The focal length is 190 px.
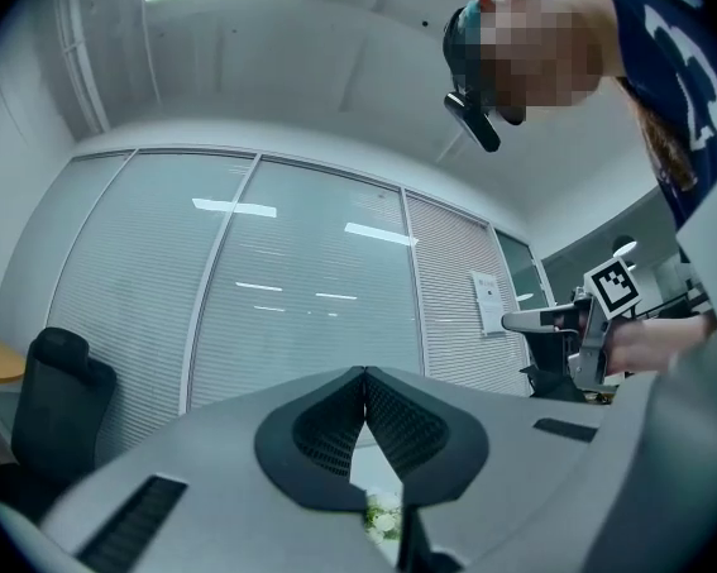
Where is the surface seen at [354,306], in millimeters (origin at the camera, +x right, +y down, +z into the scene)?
(-19, 100, 938)

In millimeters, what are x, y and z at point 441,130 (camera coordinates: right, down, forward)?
(1032, -1932, 1836)

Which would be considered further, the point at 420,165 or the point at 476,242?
the point at 420,165

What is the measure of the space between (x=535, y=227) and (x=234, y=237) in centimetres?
341.9

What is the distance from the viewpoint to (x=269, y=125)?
1.23 m

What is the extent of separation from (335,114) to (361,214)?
1.45 metres

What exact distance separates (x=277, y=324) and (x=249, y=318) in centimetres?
12.5

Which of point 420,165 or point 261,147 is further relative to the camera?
point 420,165

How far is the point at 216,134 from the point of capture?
1.02m

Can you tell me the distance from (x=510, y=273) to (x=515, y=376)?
3.038 ft

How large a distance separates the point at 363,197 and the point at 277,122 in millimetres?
1113

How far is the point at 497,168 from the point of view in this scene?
2.08 meters

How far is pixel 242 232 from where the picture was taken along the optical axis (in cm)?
87.6

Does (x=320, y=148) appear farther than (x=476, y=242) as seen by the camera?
No

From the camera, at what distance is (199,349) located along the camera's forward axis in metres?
0.65

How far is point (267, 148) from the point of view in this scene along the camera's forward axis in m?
1.12

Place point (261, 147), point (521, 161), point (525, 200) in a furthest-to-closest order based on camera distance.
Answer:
1. point (525, 200)
2. point (521, 161)
3. point (261, 147)

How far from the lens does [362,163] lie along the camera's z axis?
4.542 feet

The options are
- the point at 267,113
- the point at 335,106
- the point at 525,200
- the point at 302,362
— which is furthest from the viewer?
the point at 525,200

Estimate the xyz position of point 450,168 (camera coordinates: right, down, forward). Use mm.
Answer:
(1102, -1404, 1912)

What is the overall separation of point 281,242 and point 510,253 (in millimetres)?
2210

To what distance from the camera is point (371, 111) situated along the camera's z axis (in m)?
1.76

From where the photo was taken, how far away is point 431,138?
1.97 m
